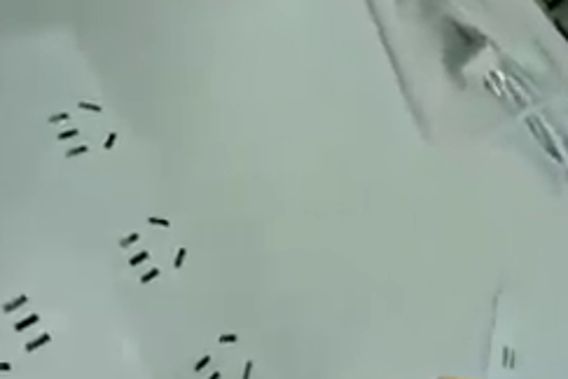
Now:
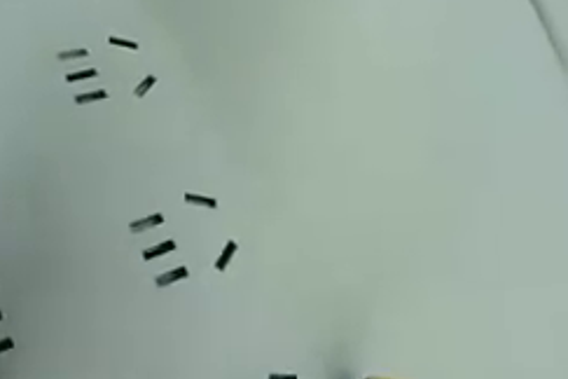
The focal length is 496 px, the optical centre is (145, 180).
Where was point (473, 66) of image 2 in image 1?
[341, 126]
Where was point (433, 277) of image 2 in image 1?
[309, 282]
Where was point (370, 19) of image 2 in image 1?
[266, 88]
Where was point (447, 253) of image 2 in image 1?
[319, 265]
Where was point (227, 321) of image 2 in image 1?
[152, 318]
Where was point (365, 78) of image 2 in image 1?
[260, 135]
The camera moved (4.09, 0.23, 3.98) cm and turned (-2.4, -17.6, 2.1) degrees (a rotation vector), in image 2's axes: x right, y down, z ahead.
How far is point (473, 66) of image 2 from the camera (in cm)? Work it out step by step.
In image 1: (341, 126)
Lens distortion: too large to triangulate
Depth ≈ 16.0 cm
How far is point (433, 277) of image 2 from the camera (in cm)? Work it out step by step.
In image 1: (309, 282)
Lens distortion: too large to triangulate
Depth ≈ 13.5 cm
